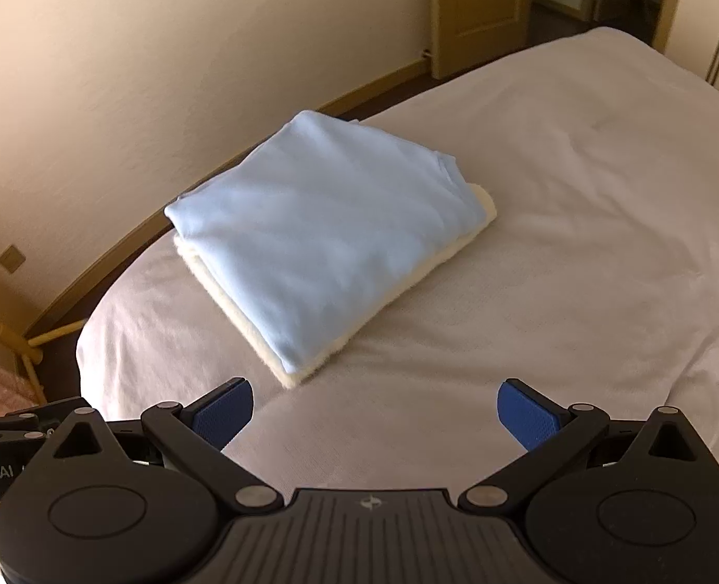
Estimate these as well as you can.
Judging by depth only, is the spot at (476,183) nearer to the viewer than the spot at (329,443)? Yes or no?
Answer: no
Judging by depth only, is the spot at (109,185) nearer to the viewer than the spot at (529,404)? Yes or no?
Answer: no
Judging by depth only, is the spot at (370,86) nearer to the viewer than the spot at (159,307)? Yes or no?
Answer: no
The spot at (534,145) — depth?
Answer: 47 centimetres
